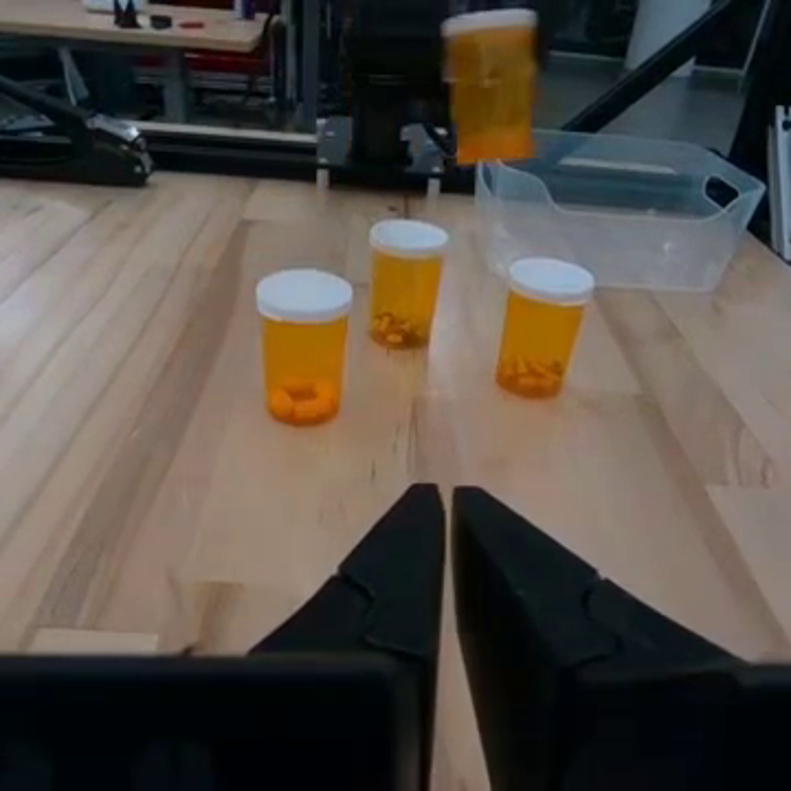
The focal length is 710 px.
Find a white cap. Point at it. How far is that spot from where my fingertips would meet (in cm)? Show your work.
Where the fingertips would meet: pixel (458, 527), depth ≈ 11.0 cm
White cap: pixel (554, 282), depth ≈ 38.1 cm
Forward = object depth - fingertip depth = 38.1 - 11.0 = 27.1 cm
Right of the fingertips ≈ 7.7 cm
Down from the fingertips ≈ -8.4 cm
Straight-line distance = sqrt(forward^2 + right^2 + down^2) = sqrt(27.1^2 + 7.7^2 + (-8.4)^2) = 29.4 cm
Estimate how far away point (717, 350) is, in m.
0.483
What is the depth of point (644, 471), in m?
0.361
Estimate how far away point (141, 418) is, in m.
0.361
